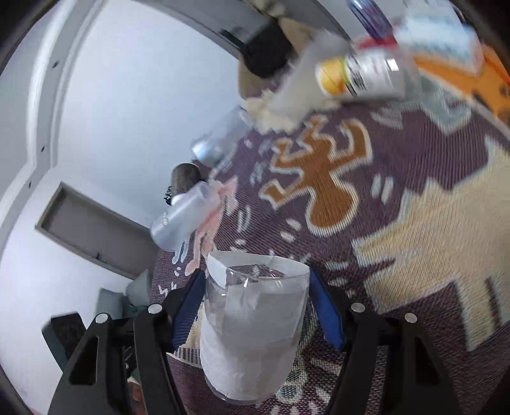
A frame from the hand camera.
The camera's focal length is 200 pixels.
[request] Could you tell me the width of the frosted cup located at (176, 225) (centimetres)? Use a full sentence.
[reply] Edge to edge, the frosted cup located at (176, 225) spans 7.0 cm.
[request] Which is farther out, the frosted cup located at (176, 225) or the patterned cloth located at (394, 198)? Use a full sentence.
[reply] Between the patterned cloth located at (394, 198) and the frosted cup located at (176, 225), the one that lies farther from the camera is the frosted cup.
